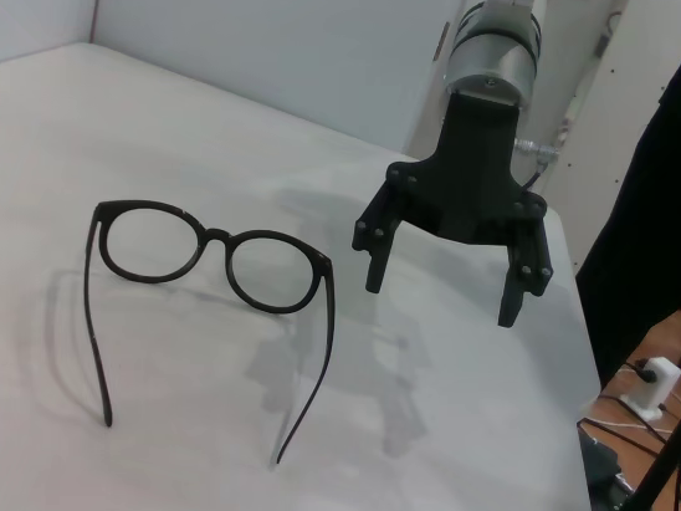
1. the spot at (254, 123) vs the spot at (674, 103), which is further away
the spot at (674, 103)
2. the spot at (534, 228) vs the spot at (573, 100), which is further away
the spot at (573, 100)
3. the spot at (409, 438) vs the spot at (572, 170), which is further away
the spot at (572, 170)
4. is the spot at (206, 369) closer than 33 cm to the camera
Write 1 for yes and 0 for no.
0
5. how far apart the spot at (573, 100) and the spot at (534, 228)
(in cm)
163.8 cm
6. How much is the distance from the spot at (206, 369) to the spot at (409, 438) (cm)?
11.9 cm
